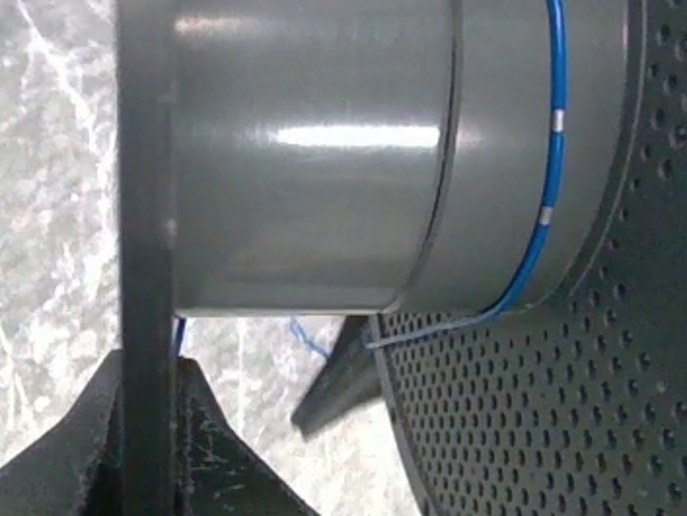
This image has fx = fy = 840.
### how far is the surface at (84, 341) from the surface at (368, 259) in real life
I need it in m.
The distance from the surface at (368, 259) to the surface at (84, 341) is 0.392 m.

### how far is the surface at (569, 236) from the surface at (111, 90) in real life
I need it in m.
The distance from the surface at (111, 90) to the surface at (569, 236) is 0.424 m.

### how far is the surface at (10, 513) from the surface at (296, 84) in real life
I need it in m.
The distance from the surface at (296, 84) to the surface at (10, 513) is 0.065 m.

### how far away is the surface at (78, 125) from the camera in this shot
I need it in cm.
In this image, the depth of the surface at (78, 125) is roughly 48.7 cm.

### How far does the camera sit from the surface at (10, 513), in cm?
Seen from the camera, the surface at (10, 513) lies at a depth of 7.5 cm.

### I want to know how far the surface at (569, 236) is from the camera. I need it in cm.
The estimated depth of the surface at (569, 236) from the camera is 13.3 cm.

